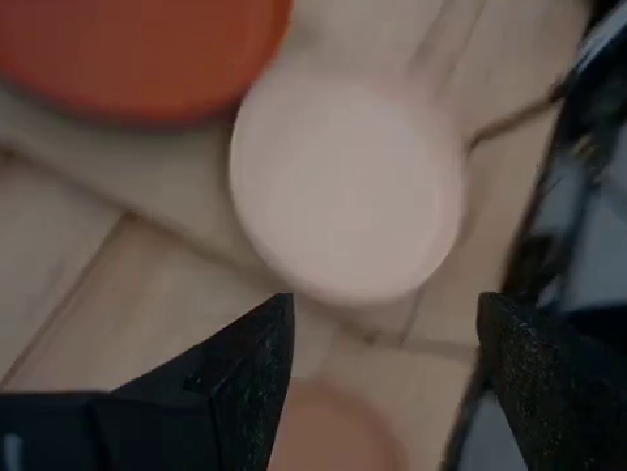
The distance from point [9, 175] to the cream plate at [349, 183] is 233 millimeters.
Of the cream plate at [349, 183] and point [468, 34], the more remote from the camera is point [468, 34].
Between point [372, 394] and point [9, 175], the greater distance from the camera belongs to point [372, 394].
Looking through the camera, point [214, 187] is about 309 millimeters away.
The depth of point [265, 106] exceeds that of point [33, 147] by 56 millimeters.
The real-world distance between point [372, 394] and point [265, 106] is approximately 257 millimeters.
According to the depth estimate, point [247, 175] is 316 millimeters from the camera.
